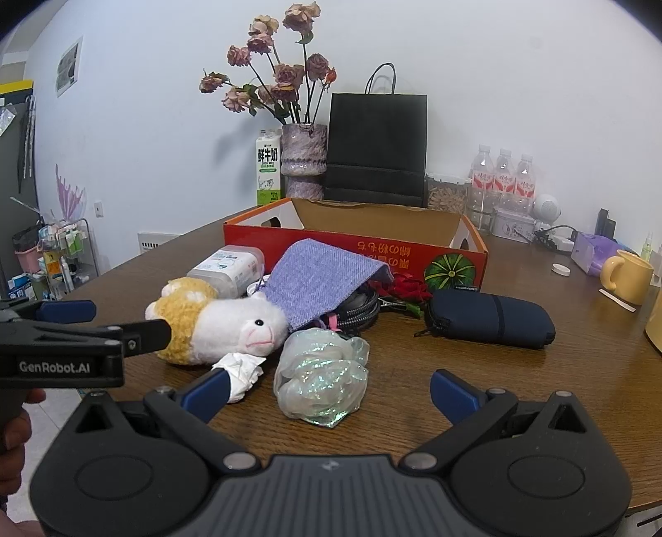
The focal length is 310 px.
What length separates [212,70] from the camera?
813 mm

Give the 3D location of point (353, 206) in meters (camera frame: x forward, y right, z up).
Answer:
(0.548, 0.041, 0.169)

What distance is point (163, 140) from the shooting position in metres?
0.998

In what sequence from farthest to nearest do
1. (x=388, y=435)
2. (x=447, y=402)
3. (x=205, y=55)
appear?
1. (x=205, y=55)
2. (x=388, y=435)
3. (x=447, y=402)

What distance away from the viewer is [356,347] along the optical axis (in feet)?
0.668

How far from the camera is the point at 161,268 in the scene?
17.54 inches

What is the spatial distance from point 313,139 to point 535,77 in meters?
0.666

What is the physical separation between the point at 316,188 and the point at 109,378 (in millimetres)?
789

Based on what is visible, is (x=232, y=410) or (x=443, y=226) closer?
(x=232, y=410)

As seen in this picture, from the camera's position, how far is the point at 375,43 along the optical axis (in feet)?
2.120

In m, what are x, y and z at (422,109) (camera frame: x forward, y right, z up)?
(0.611, 0.216, 0.451)

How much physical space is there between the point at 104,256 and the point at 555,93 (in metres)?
2.179

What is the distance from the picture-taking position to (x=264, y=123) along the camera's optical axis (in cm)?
86.0

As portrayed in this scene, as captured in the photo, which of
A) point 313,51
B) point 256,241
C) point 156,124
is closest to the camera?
point 256,241

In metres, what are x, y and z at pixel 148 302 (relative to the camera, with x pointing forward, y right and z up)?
(0.343, -0.234, -0.006)

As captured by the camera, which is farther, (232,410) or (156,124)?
(156,124)

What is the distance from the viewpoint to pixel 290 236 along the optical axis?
0.360 meters

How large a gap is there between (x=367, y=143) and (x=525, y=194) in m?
0.439

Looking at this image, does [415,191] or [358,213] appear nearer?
[358,213]

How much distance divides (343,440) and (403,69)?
0.892m

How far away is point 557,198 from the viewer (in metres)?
0.667

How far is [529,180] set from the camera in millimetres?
652

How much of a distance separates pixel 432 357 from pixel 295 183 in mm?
689
